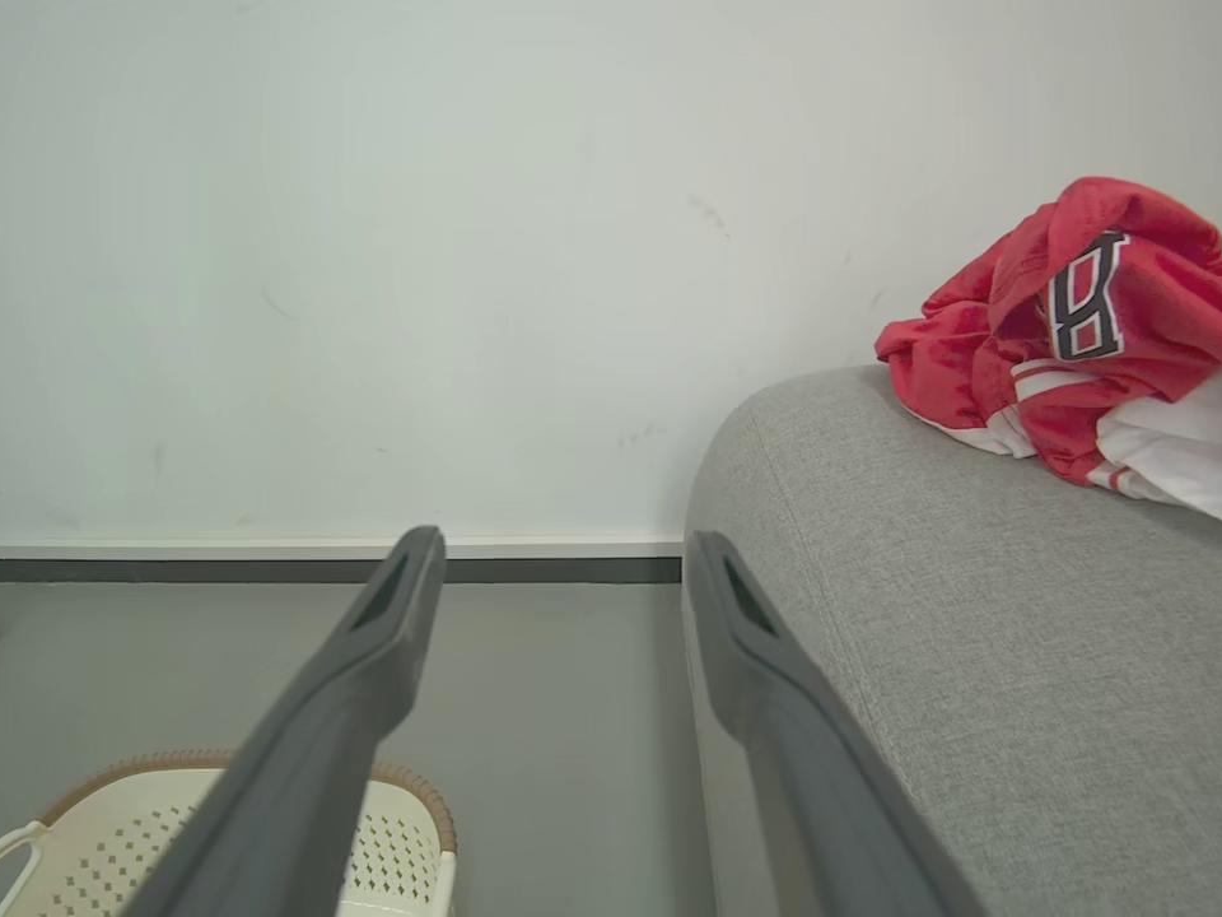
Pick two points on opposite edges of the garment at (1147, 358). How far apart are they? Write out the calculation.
Real size ≈ 11.9 cm
Opposite edges: (1112, 488), (1188, 209)
Apparent size = √((1188 − 1112)² + (488 − 209)²) = 289 px
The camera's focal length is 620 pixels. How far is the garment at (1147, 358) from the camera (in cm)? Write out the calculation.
Depth = focal length × real size / apparent size = 620 × 11.9 / 289 = 25.5 cm
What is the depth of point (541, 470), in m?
0.701
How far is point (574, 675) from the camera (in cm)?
66.9
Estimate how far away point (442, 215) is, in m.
0.554
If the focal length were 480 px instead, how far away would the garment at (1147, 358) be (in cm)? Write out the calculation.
Depth = focal length × real size / apparent size = 480 × 11.9 / 289 = 19.8 cm
